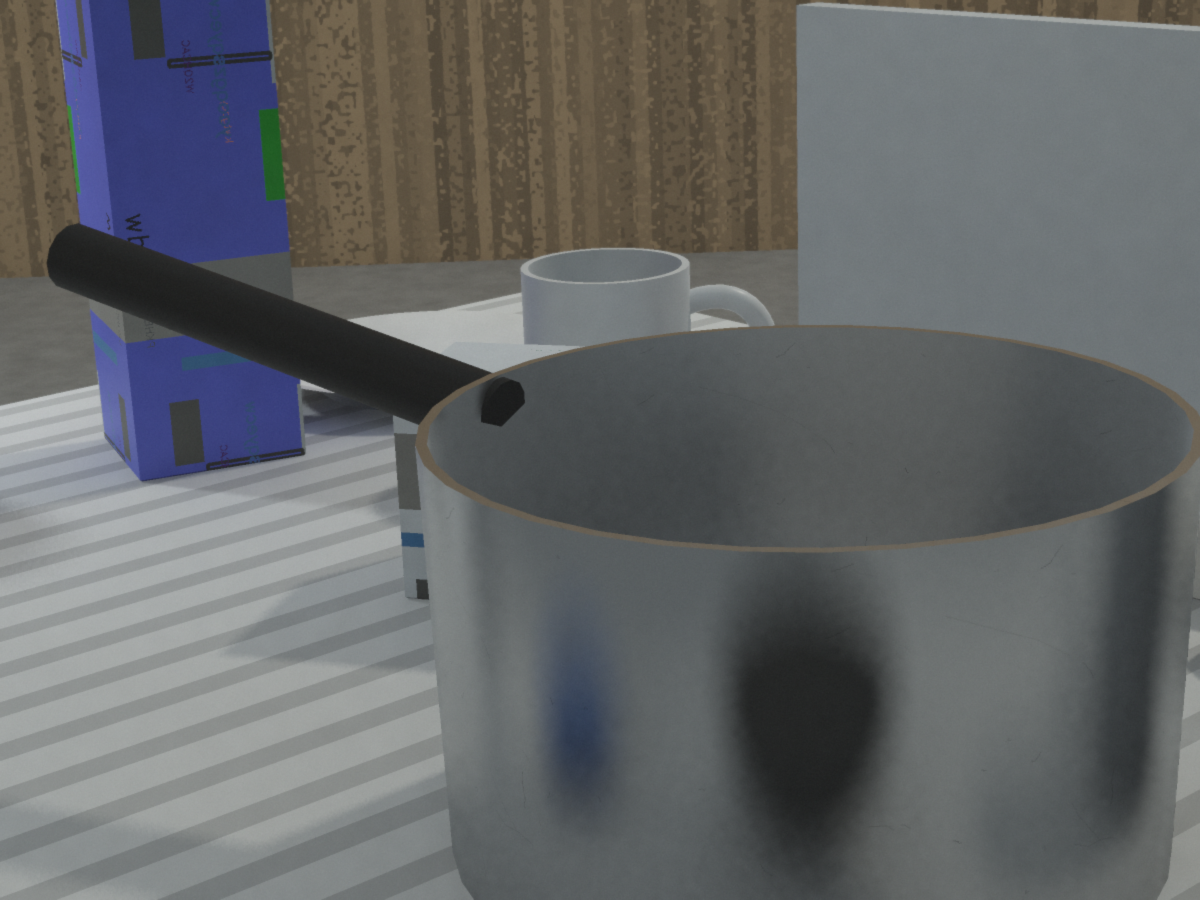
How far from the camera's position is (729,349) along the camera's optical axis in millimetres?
624

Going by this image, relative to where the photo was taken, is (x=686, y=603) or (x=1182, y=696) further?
(x=1182, y=696)

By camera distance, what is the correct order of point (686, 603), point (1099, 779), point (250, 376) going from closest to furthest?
point (686, 603), point (1099, 779), point (250, 376)

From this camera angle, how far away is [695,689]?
0.452m

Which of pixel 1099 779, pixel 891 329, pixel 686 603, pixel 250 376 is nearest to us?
pixel 686 603

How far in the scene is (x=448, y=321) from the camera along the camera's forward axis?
107.7 centimetres

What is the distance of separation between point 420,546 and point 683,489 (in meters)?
0.132

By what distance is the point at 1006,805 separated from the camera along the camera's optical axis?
1.521 ft

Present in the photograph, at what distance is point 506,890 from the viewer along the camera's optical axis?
509 millimetres

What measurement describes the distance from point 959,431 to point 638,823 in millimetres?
198

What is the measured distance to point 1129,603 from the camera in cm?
46.8

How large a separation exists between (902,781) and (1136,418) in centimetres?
15.5

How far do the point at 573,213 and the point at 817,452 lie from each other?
11.869ft

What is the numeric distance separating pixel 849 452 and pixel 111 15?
14.77 inches

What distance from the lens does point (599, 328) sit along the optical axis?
823 mm

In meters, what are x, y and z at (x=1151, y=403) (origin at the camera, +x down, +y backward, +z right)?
(-0.012, -0.550, 0.147)

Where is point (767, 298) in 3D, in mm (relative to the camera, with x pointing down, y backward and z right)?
(-282, -3831, 312)

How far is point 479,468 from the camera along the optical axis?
57.8cm

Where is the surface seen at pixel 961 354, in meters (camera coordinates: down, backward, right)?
(-0.028, -0.609, 0.107)

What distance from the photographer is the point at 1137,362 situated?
3.831ft

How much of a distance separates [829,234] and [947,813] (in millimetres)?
903

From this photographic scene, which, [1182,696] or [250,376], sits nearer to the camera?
[1182,696]

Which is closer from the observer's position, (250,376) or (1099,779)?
(1099,779)
